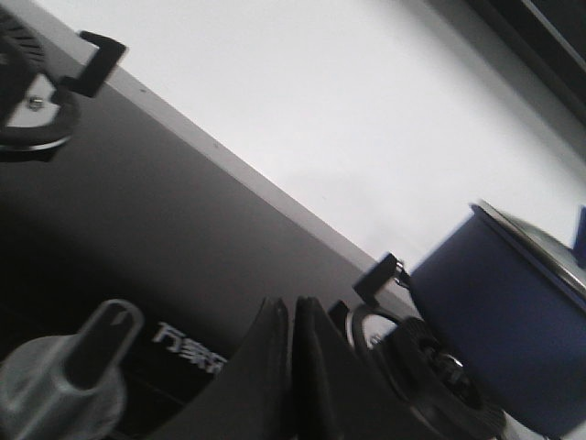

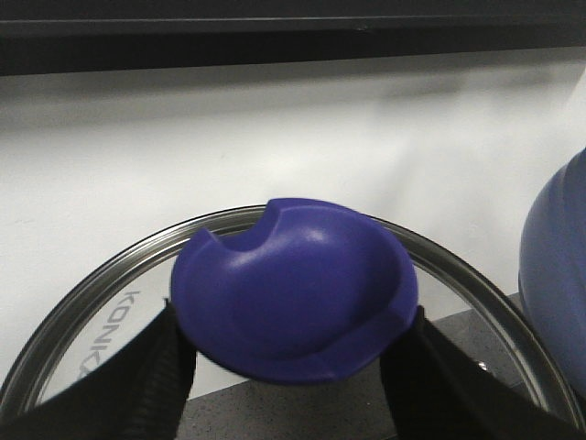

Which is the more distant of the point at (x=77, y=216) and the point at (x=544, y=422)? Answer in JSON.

{"answer": "point at (x=77, y=216)"}

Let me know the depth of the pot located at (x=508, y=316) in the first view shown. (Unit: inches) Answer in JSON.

{"answer_in": 11.4}

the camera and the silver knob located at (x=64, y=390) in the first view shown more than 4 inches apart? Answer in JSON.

{"answer": true}

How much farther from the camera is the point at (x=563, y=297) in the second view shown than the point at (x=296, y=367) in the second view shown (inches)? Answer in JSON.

{"answer_in": 4.3}

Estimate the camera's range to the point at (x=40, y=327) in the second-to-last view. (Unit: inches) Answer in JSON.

{"answer_in": 7.6}

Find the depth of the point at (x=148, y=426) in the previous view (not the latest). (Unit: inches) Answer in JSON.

{"answer_in": 7.5}

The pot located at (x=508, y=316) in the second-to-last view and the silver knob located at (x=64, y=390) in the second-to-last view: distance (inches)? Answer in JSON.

{"answer_in": 10.1}

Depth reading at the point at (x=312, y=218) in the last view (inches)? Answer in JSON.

{"answer_in": 4.8}

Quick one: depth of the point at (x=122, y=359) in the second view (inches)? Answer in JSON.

{"answer_in": 3.2}

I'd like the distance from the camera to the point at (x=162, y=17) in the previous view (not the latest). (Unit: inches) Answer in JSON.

{"answer_in": 19.9}

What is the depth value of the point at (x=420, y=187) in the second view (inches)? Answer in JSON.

{"answer_in": 16.2}

